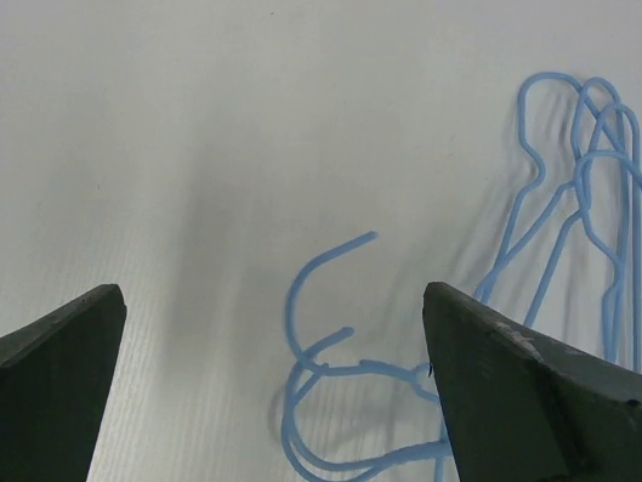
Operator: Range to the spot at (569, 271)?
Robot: 32.4 centimeters
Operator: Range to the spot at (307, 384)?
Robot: 28.0 centimeters
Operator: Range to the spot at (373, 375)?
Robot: 28.9 centimeters
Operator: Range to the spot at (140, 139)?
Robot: 27.6 centimeters
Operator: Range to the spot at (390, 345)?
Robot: 29.3 centimeters
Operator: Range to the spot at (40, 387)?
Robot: 9.2 centimeters
